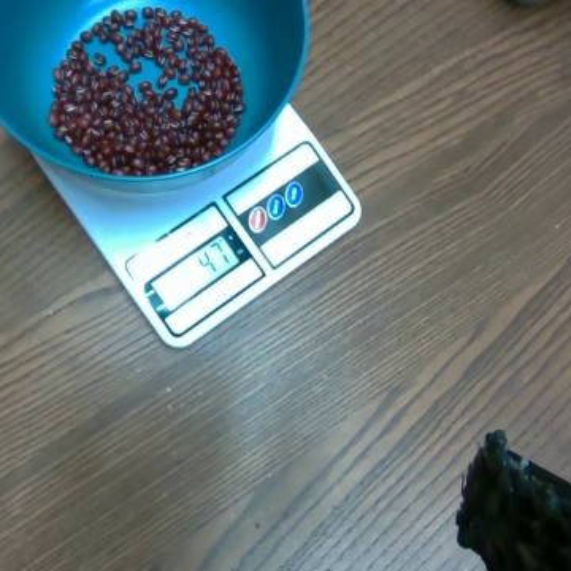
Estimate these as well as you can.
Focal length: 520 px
Q1. How far must the arm move sideways so the gripper is aligned with the blue bowl located at (x=0, y=64)?
A1. Just about 11.7 cm left.

Q2. Right or left: which way to slide the gripper toward the scale located at (x=316, y=214)?
A2. Going by the photo, right.

Q3. Given the gripper's current pointing direction, how far ahead of the fingertips is the blue bowl located at (x=0, y=64)?
A3. It's 21.3 cm.

Q4. In the wrist cam, what up/down offset separates the end effector's pointing axis from the blue bowl located at (x=0, y=64)?
A4. Looks like 5.9 cm up.

